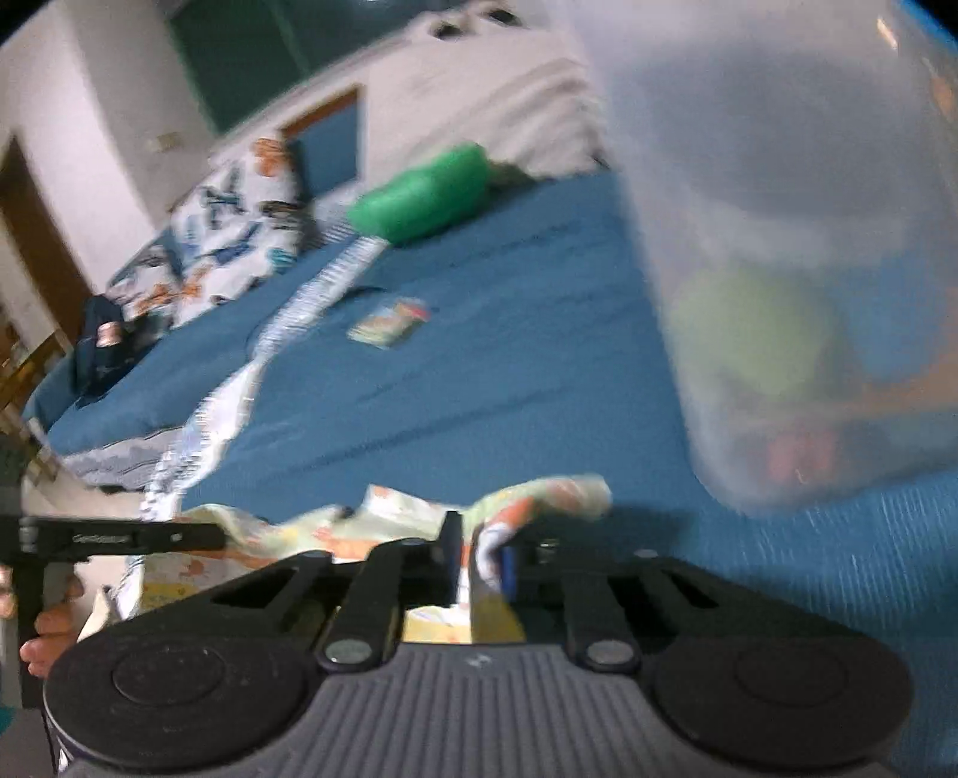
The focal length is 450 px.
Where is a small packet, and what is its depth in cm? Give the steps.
Location: (387, 325)
Opposite edges: (360, 342), (422, 303)
Size in pixels = √((422 - 360)² + (342 - 303)²) = 73 px
Physical size ≈ 7.0 cm
Distance = focal length × physical size / size in pixels = 450 × 7.0 / 73 = 43.2 cm
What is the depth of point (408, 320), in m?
0.41
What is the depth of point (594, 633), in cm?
6.0
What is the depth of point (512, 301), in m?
0.36
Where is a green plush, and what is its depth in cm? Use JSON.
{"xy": [756, 325], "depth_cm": 12.1}
